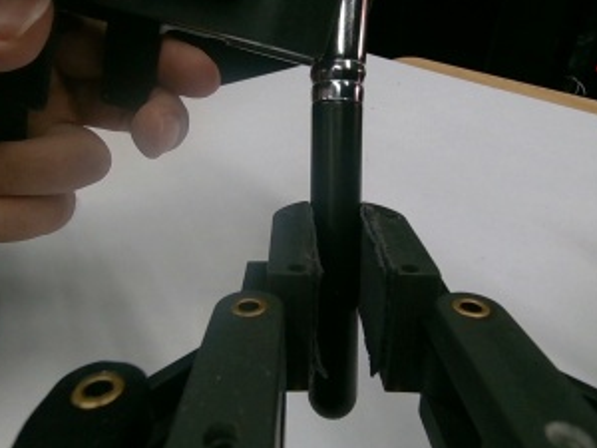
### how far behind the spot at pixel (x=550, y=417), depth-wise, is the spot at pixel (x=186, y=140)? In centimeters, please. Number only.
31.5

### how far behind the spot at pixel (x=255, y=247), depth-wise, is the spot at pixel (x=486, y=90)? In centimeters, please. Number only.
19.2

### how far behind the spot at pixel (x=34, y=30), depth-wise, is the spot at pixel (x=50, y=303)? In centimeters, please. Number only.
11.1

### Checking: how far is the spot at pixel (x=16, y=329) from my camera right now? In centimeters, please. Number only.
19.7

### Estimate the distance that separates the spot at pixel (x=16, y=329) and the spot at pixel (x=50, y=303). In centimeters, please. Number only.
1.8

